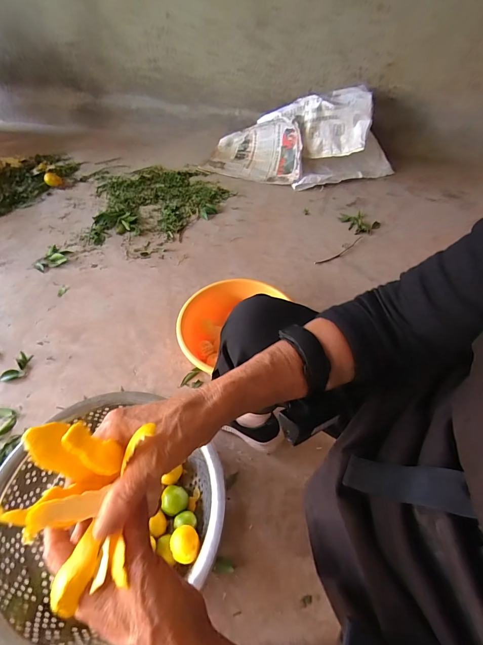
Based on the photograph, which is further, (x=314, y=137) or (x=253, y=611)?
(x=314, y=137)

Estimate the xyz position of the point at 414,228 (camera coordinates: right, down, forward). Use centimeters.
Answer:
(67.0, -36.4, 126.1)

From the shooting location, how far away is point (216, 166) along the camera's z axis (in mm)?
1594

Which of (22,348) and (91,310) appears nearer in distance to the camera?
(22,348)

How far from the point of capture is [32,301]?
105.8cm

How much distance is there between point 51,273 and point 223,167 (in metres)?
0.943

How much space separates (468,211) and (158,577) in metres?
1.580

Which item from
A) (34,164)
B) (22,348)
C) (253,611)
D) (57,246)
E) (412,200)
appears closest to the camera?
(253,611)

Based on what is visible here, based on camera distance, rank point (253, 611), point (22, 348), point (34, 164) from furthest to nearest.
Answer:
point (34, 164) → point (22, 348) → point (253, 611)

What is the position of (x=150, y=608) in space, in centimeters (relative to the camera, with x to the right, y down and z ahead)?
(-6.0, 18.7, 21.3)

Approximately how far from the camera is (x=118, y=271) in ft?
3.720

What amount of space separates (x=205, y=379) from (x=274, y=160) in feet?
3.813

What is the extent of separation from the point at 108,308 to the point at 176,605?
36.19 inches

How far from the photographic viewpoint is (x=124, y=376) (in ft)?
2.909

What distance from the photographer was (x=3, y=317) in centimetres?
100.7

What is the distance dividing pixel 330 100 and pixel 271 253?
2.625 ft

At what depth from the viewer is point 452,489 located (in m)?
0.248

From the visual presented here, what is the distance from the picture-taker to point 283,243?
4.058ft

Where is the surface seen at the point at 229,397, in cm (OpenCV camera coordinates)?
(-1.0, 6.3, 27.4)

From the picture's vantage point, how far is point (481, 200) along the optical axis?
134.3 cm

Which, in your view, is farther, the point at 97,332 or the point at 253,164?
the point at 253,164

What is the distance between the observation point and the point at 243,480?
714 mm

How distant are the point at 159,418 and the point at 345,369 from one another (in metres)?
0.181
